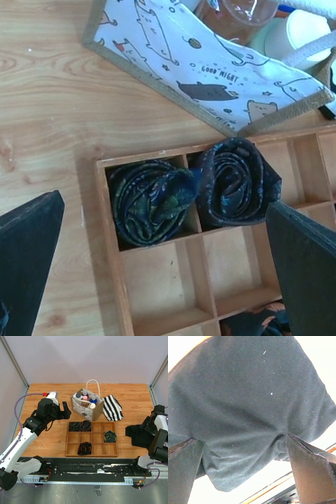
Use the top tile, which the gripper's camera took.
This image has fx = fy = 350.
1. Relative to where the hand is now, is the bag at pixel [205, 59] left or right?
Hmm, right.
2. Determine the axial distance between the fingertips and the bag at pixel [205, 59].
Something like 0.175 m.
